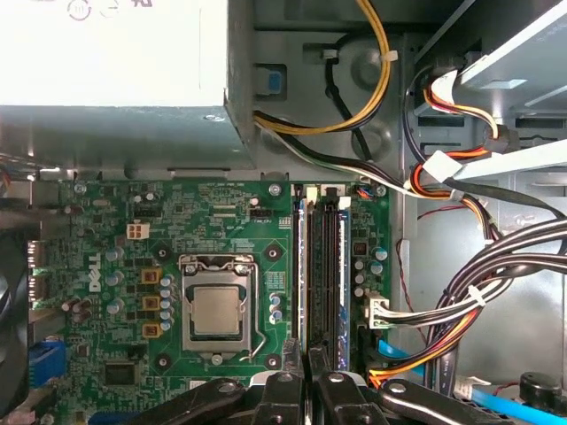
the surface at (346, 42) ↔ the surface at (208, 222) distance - 16.2 centimetres.
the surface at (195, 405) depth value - 8.9 centimetres.
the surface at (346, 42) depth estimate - 25.1 centimetres.
